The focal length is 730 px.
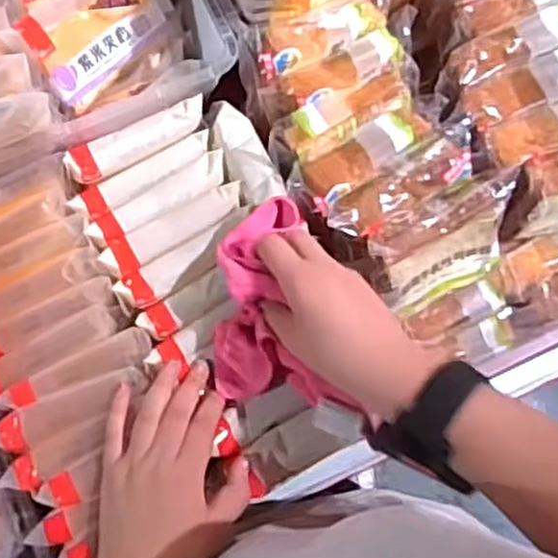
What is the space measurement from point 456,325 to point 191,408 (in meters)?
0.246

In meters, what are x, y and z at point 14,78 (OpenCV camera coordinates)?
(-0.202, -0.153, 0.524)

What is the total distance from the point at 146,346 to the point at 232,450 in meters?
0.101

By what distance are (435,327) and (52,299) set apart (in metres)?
0.321

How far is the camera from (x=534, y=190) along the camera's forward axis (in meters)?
0.583

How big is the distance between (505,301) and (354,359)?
0.237m

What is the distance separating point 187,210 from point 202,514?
0.747 ft

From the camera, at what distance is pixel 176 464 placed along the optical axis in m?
0.521

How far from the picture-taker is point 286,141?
582mm

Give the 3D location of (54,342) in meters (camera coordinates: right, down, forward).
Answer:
(-0.178, 0.049, 0.563)

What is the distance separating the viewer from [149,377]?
55.7cm

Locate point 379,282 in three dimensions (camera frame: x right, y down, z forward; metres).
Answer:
(0.073, 0.000, 0.587)

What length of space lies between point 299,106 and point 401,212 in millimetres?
113

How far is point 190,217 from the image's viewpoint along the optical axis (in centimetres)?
59.5

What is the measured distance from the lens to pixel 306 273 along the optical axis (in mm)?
509

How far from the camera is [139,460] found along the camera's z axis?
525 mm

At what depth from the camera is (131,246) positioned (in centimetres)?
58.6

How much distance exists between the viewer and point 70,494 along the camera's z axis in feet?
1.788
